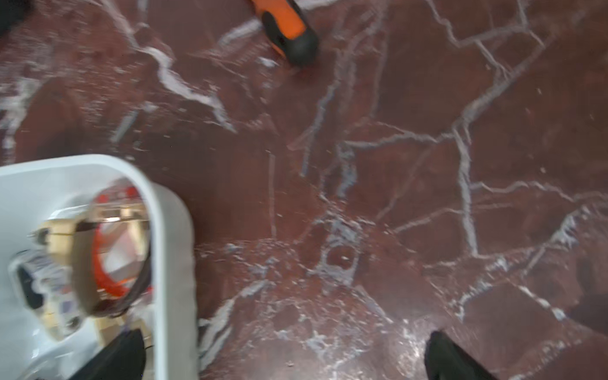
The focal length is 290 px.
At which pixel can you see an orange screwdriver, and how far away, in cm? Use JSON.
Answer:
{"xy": [274, 14], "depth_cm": 20.2}

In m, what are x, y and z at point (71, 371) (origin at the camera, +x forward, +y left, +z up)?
(0.213, 0.180, -0.130)

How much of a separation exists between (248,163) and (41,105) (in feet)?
0.679

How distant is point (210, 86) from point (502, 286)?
0.248 m

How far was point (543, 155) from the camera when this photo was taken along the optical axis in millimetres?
208

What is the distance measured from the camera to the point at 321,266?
0.696 ft

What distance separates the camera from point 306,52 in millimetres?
203

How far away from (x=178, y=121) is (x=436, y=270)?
22.0cm

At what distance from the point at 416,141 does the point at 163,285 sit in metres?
0.186

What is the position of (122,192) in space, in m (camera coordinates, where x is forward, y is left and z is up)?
(0.205, 0.135, -0.001)

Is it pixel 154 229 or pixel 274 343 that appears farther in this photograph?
pixel 274 343

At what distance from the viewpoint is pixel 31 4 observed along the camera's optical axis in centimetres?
25.7

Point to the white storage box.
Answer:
[169, 248]

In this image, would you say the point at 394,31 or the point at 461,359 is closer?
the point at 461,359

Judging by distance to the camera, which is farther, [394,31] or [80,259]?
[394,31]

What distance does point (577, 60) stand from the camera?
0.212m

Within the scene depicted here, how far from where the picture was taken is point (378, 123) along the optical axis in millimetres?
219

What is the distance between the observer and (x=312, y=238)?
214mm

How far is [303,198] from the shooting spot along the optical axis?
218mm
